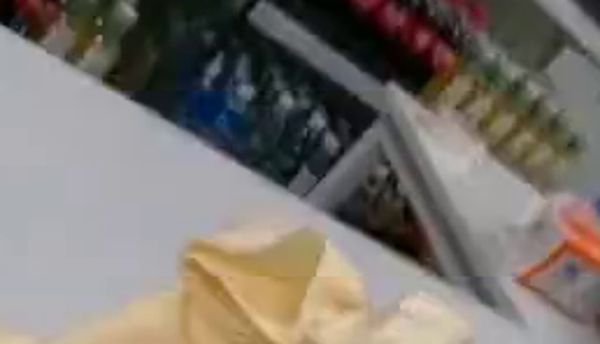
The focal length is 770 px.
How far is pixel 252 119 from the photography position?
4.872 ft

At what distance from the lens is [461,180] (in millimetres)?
1160

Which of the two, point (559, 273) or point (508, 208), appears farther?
point (508, 208)

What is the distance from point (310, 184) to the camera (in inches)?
62.04

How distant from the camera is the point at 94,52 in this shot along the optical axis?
1.330 meters

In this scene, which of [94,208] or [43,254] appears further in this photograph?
[94,208]

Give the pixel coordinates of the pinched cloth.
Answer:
(289, 303)

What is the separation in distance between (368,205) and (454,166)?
0.478 metres

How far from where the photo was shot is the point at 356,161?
52.35 inches

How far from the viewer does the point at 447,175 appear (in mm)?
1115

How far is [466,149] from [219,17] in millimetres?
455

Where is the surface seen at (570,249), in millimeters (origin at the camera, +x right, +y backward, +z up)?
(334, -946, -96)

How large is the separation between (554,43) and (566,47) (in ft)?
0.122

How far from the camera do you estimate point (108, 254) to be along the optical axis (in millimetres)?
416

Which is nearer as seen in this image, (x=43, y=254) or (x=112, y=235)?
(x=43, y=254)

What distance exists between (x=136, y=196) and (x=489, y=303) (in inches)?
22.64

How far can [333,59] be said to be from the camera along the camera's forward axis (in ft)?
4.625

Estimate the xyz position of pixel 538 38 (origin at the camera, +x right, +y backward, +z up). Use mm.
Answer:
(601, -1951, 336)
